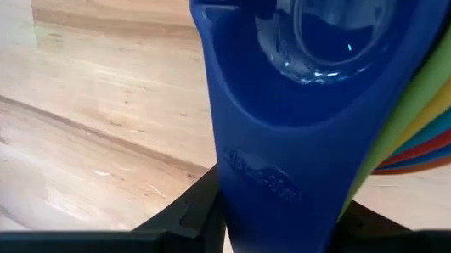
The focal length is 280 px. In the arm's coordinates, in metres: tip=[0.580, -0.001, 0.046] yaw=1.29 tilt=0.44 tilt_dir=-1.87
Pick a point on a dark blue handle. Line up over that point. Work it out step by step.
Dark blue handle: at (267, 183)
Spot straight below the gripper: (283, 137)
Gap right in the picture: about 0.015 m, ignoring height (the point only appears left of the landing spot because of the viewpoint)
Gap up in the picture: about 0.018 m, ignoring height (the point only appears below the landing spot because of the viewpoint)
Picture right, in the arm's axes = (cos(yaw), sin(yaw)) = (cos(1.29), sin(1.29)) = (0.277, 0.961)
Picture up, in the arm's axes = (-sin(yaw), cos(yaw)) = (-0.961, 0.277)
Move = gap right * picture right + gap up * picture up = 0.015 * (0.277, 0.961) + 0.018 * (-0.961, 0.277) = (-0.013, 0.019) m
New position = tip + move = (0.580, -0.001) + (-0.013, 0.019) = (0.567, 0.018) m
Distance to move = sqrt((-0.013)^2 + 0.019^2) = 0.023 m
Lined up to begin with (within 0.02 m)? 0.023 >= 0.02, so no
